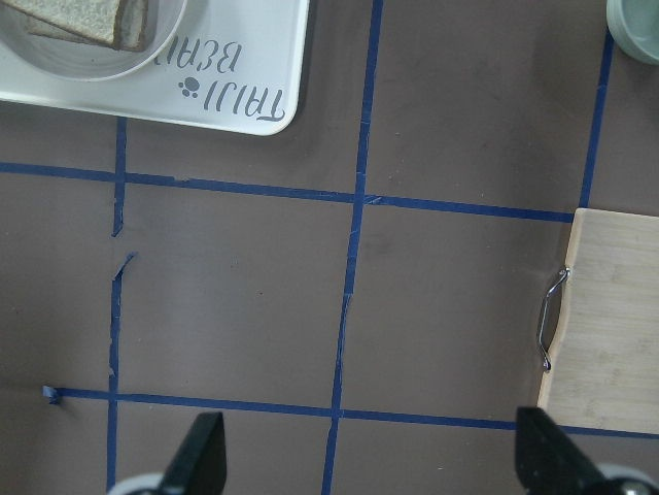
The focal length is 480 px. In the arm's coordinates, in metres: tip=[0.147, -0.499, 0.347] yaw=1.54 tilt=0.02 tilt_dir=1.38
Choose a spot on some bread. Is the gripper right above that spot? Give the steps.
Bread: pixel (134, 20)
Going straight down, the gripper lands at: (337, 270)
Error right in the image ≈ -0.188 m
Error up in the image ≈ 0.244 m
Image right, in the arm's axes = (cos(yaw), sin(yaw)) = (cos(1.54), sin(1.54)) = (0.031, 1.000)
Image up, in the arm's axes = (-sin(yaw), cos(yaw)) = (-1.000, 0.031)
Move = error right × image right + error up × image up = -0.188 × (0.031, 1.000) + 0.244 × (-1.000, 0.031) = (-0.250, -0.180) m
Target = tip + move = (0.147, -0.499) + (-0.250, -0.180) = (-0.103, -0.679) m
Distance to move = √((-0.250)² + (-0.180)²) = 0.308 m
Lined up (within 0.02 m)? 0.308 ≥ 0.02, so no
